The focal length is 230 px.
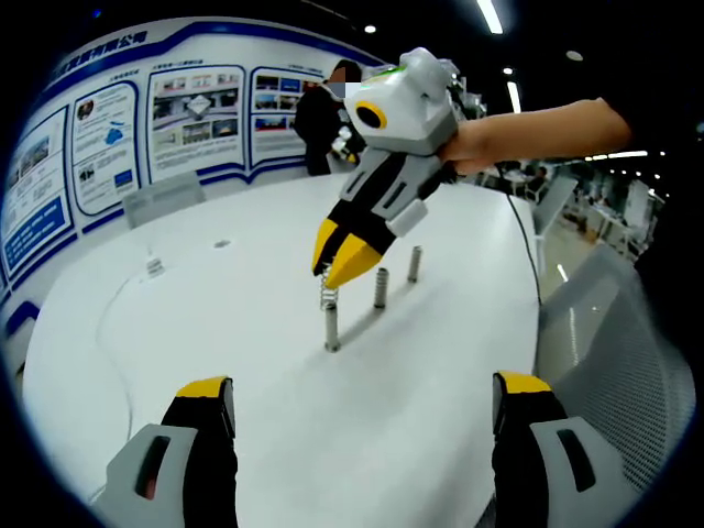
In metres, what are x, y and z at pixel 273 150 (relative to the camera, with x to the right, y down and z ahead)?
(-0.904, -1.258, 2.118)

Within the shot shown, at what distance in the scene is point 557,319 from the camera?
0.847 ft

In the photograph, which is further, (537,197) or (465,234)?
(537,197)

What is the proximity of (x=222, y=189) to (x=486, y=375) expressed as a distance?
2368 mm

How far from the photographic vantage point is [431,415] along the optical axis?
17.6 centimetres

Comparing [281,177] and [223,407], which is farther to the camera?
[281,177]

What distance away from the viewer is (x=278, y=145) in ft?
7.05

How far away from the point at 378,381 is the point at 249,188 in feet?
7.87

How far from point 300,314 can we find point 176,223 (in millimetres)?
678

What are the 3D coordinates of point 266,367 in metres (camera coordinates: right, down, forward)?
(-0.096, 0.103, 0.215)

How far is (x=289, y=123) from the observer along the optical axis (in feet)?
6.95

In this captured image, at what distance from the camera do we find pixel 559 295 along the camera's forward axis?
0.27 meters

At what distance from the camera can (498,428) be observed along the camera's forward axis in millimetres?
64

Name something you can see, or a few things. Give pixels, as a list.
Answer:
- small metal spring [326,292]

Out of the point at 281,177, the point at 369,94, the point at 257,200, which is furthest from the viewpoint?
the point at 281,177

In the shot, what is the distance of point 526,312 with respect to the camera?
29.5cm

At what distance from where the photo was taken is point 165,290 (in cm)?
30.5

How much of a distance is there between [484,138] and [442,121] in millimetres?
56
